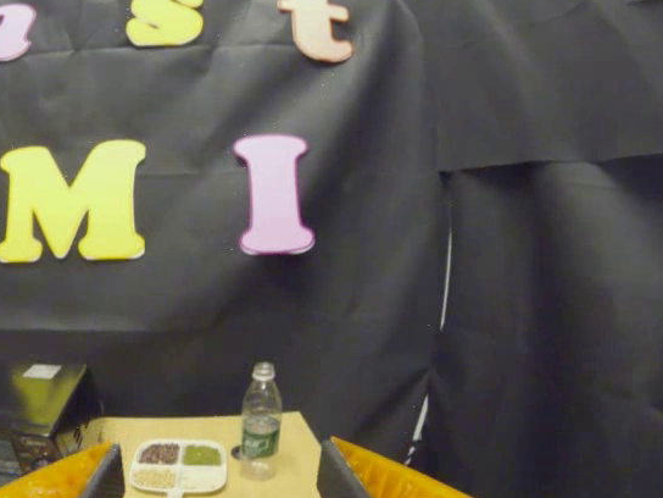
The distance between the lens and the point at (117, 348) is 73.7 cm.
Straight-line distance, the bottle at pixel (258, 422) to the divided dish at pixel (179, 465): 18.3 cm.
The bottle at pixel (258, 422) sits 52.2 cm from the camera.
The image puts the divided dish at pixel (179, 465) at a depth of 52.7 cm.
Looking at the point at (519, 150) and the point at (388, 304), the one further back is the point at (388, 304).
